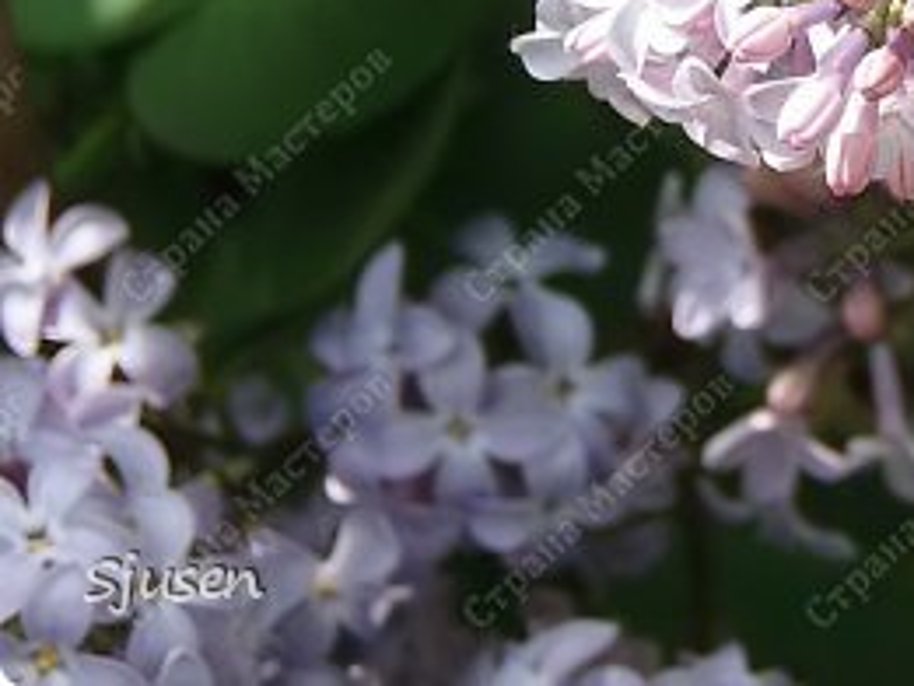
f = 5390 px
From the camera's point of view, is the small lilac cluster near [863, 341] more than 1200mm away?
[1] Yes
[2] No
[2] No
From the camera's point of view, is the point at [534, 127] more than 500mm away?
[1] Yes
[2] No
[1] Yes
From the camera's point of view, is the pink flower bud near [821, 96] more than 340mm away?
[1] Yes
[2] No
[1] Yes
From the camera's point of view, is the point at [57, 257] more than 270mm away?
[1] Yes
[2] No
[1] Yes
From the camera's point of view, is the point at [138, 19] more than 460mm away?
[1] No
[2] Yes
[2] Yes
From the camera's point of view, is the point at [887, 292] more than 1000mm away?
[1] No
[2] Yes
[1] No
